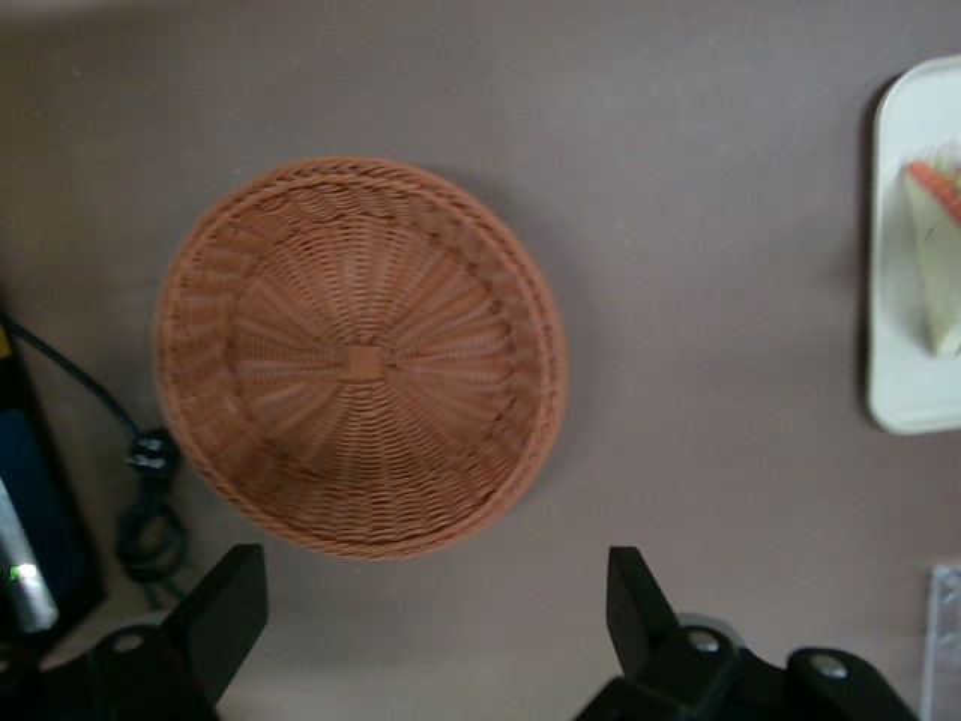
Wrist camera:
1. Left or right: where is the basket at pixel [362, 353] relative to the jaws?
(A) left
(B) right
A
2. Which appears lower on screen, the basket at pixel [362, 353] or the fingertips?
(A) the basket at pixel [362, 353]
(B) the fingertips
B
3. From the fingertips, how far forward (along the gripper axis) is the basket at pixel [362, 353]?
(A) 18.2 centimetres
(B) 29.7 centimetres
B
